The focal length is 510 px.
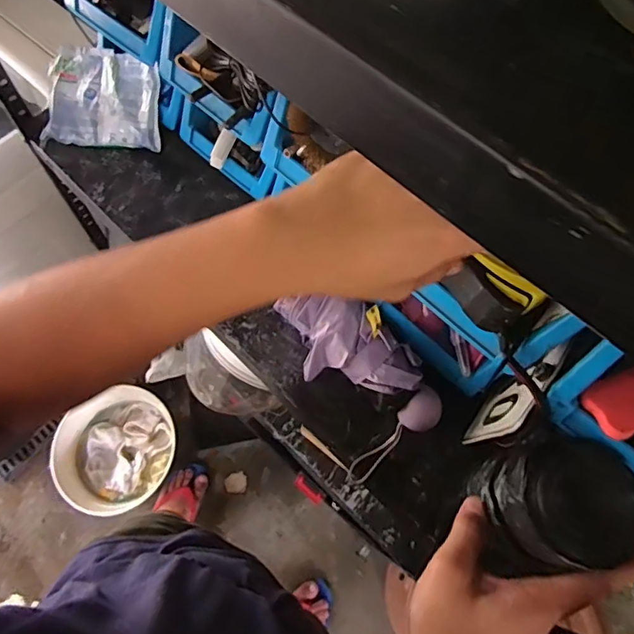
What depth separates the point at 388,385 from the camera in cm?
46.7

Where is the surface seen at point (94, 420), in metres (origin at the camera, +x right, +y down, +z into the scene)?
(-0.569, 0.252, 1.299)

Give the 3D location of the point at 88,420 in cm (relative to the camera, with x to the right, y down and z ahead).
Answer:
(-58.0, 24.8, 128.8)

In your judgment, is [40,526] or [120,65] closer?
[120,65]

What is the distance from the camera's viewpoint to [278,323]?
529mm

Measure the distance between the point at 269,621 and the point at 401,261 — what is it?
0.311 meters

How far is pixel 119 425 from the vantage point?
1304 millimetres

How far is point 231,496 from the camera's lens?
4.808 feet

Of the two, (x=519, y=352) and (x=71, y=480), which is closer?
(x=519, y=352)

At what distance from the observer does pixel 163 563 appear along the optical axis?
44.7cm

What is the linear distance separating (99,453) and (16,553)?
39.2 centimetres

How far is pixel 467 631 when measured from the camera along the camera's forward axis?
0.380 m

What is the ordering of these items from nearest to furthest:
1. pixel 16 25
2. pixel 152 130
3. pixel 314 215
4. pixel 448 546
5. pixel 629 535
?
pixel 314 215 → pixel 629 535 → pixel 448 546 → pixel 152 130 → pixel 16 25

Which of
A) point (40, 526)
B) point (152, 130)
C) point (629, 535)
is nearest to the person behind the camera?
point (629, 535)

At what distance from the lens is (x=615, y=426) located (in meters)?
0.364

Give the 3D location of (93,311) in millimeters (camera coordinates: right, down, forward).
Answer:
(-124, -5, 275)

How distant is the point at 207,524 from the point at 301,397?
3.538 ft

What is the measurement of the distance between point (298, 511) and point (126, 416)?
0.525m

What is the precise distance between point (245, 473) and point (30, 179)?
3.294 feet

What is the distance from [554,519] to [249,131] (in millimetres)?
378

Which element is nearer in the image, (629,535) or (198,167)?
(629,535)

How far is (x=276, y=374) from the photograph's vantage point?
513 mm

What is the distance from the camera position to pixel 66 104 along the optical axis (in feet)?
1.866
